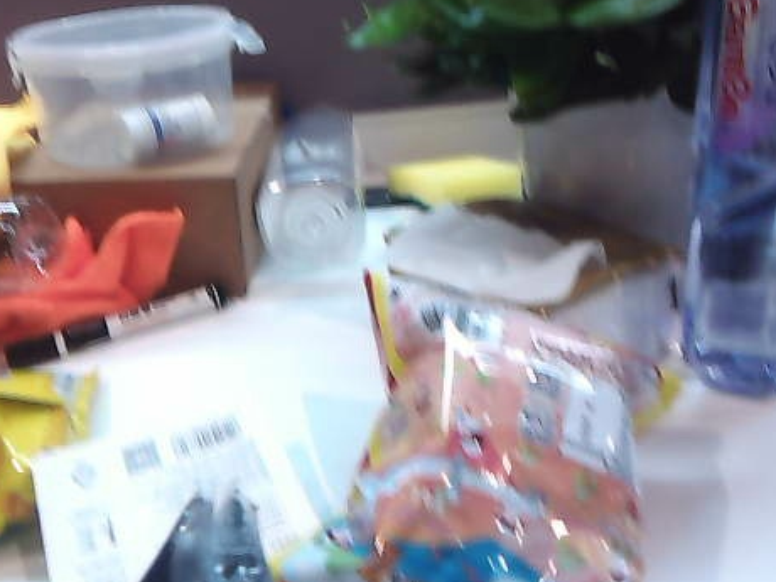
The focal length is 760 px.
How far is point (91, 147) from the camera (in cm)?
52.8
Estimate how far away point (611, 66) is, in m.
0.36
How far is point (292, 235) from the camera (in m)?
0.53
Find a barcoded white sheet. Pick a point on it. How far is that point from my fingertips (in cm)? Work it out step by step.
Where the fingertips would meet: pixel (211, 512), depth ≈ 9.6 cm
Barcoded white sheet: pixel (113, 495), depth ≈ 32.3 cm
Ahead = object depth - fingertip depth = 32.3 - 9.6 = 22.7 cm
Right of the fingertips ≈ -6.2 cm
Down from the fingertips ≈ 8.1 cm
Straight-line distance = √(ahead² + right² + down²) = √(22.7² + (-6.2)² + 8.1²) = 24.9 cm
